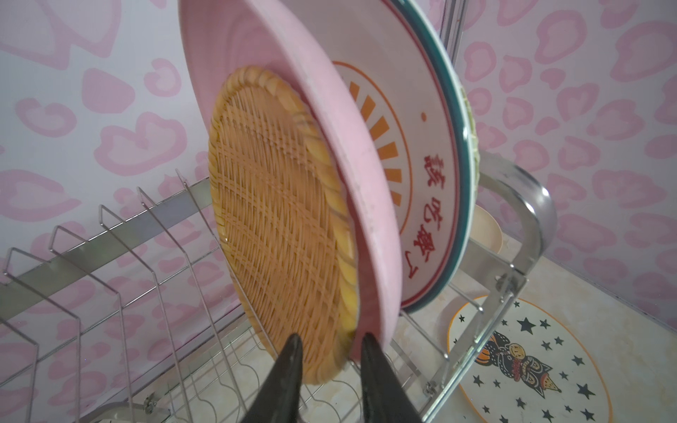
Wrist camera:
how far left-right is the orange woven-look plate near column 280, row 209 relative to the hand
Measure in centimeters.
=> left: 2.8
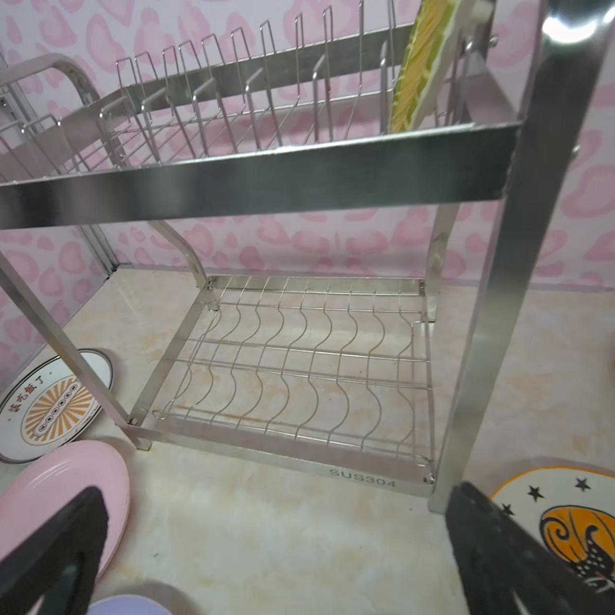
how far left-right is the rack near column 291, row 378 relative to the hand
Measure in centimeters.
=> right: 3.2
